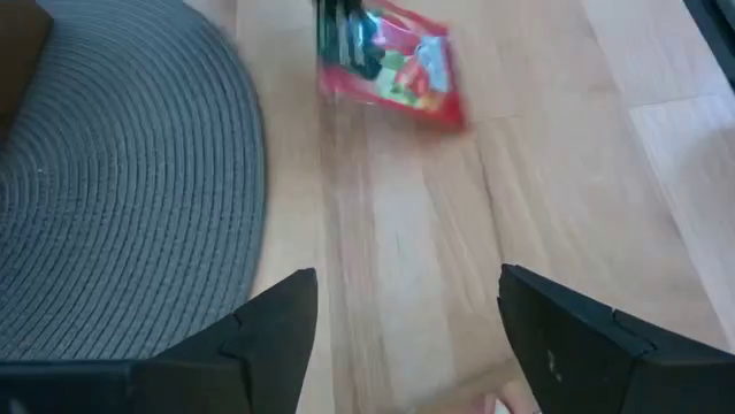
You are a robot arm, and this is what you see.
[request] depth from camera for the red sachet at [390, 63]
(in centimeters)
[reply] 15.7 cm
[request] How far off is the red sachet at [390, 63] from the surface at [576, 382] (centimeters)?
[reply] 13.1 cm
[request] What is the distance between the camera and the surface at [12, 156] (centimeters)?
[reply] 20.4 cm
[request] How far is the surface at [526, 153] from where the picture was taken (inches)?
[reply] 6.3 in
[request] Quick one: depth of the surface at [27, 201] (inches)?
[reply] 7.5 in
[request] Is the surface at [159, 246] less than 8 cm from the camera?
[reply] no
